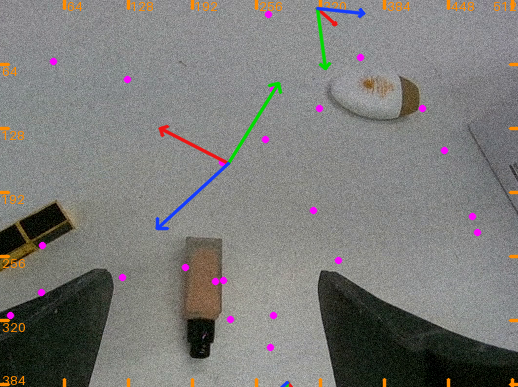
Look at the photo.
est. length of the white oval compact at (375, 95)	99 mm
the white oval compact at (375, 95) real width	54 mm
